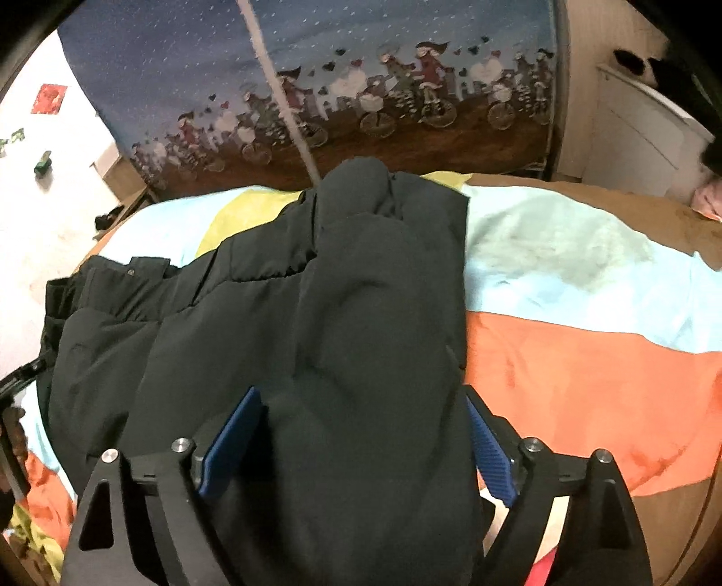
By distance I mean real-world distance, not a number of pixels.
- pixel (451, 212) to pixel (574, 260) dist: 139mm
- pixel (538, 414) observed depth: 153mm
- pixel (330, 260) z-depth: 147mm
